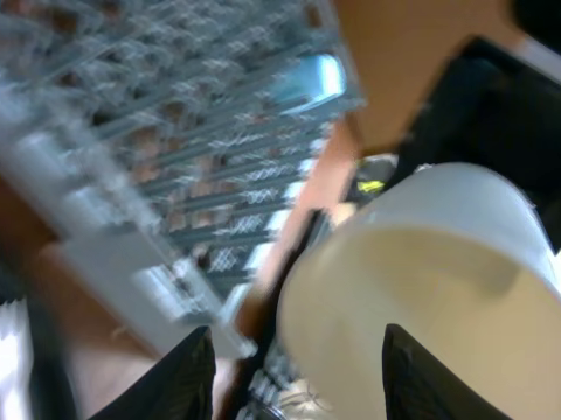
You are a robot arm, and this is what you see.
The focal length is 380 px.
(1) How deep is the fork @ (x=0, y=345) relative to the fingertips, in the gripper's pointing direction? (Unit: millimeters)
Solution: Approximately 102 mm.
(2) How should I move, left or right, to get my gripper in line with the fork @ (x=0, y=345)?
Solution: Left.
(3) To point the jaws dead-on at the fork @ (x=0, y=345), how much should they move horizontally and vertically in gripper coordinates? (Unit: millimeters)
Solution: Left 188 mm, down 108 mm.
